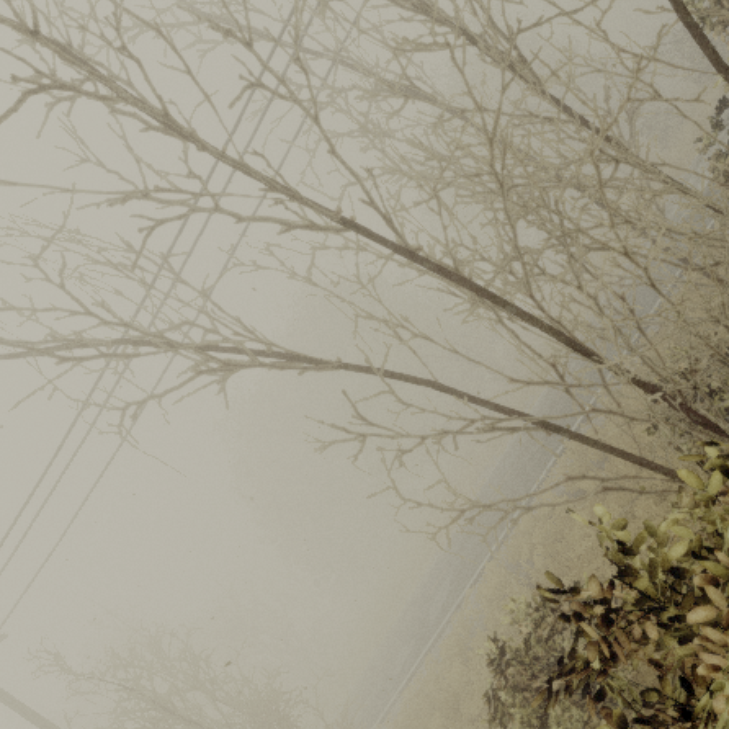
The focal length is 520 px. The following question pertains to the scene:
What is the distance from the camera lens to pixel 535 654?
734cm

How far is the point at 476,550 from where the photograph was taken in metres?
19.5

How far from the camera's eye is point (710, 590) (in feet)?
8.95

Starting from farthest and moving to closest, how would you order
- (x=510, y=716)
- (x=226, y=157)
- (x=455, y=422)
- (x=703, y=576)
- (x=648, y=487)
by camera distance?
(x=455, y=422) > (x=648, y=487) > (x=510, y=716) > (x=226, y=157) > (x=703, y=576)

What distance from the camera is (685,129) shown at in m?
24.3

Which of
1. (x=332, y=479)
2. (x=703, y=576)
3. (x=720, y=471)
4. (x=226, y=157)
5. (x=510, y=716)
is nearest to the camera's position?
(x=703, y=576)

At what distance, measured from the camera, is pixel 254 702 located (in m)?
14.0

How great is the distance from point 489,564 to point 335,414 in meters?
24.4

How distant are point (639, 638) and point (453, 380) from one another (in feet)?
109

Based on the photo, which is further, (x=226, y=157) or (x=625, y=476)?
(x=625, y=476)

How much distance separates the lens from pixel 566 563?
1176cm

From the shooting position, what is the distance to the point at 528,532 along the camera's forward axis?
15463mm

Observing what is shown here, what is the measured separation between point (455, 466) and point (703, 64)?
27.3 metres

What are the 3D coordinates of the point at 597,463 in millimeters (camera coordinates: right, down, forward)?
(6286, 2634, 13629)

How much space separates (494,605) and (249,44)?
14.7 m

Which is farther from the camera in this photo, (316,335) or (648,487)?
(316,335)

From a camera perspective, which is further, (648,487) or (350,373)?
(350,373)

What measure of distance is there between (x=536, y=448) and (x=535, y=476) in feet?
5.40

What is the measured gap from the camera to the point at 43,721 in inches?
603
